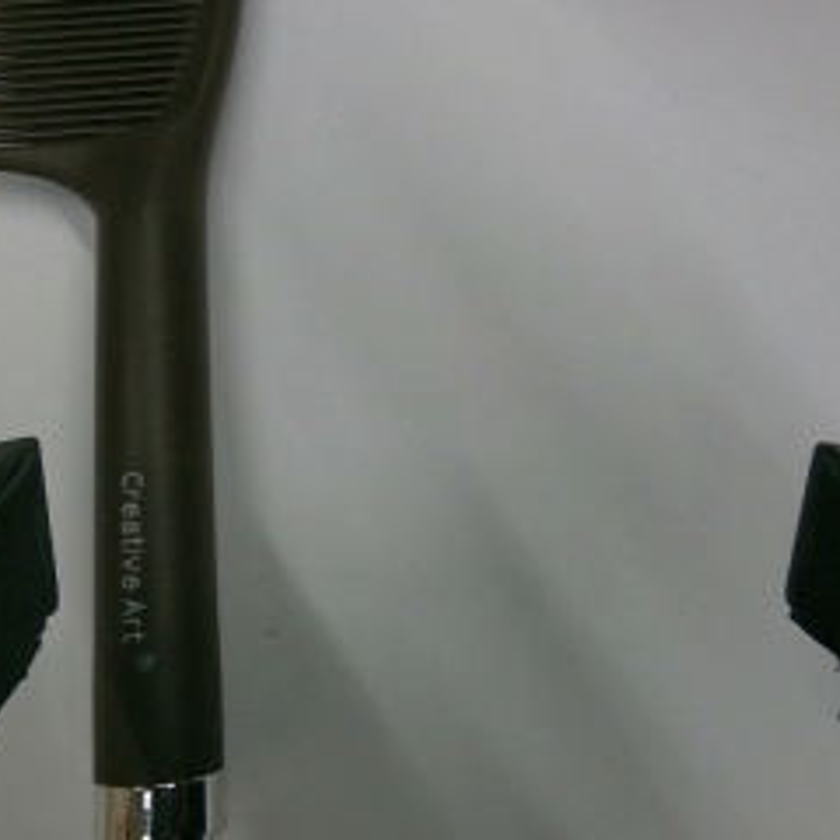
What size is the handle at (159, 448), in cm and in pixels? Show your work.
True span ≈ 9.4 cm
Opposite edges: (159, 180), (159, 782)
Apparent span = 782 − 180 = 602 px
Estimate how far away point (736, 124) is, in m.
0.157
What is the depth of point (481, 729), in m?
0.130
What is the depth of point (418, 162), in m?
0.150
